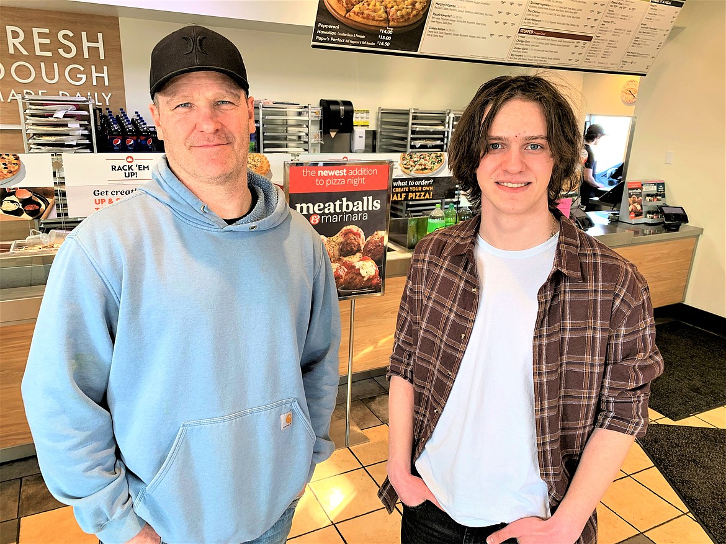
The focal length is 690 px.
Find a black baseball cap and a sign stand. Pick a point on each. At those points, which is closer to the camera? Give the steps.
Black baseball cap: at (195, 57), depth ≈ 158.2 cm
Sign stand: at (345, 239), depth ≈ 247.3 cm
Depths: 158.2 < 247.3
Closer: black baseball cap
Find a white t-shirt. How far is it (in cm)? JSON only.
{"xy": [494, 401], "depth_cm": 166.5}
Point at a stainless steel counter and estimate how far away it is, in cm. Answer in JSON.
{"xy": [597, 231], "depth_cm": 389.9}
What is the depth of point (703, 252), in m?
4.185
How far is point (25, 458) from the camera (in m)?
2.662
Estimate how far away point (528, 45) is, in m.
3.624
